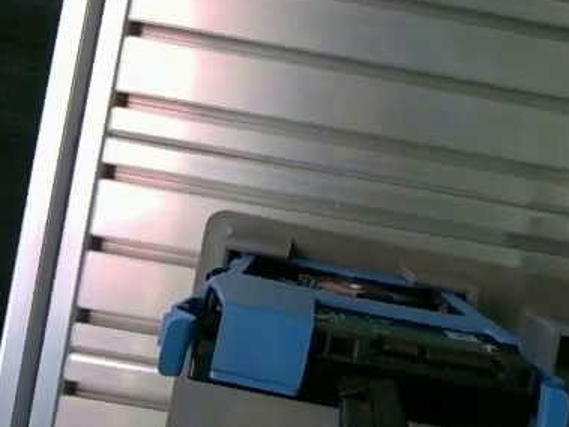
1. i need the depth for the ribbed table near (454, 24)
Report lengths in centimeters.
31.5cm
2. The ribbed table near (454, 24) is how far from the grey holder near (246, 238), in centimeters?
16.2cm
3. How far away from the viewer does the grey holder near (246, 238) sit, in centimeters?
30.3cm
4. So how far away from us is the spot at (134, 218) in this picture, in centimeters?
33.2cm
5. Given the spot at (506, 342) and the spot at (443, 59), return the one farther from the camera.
the spot at (443, 59)
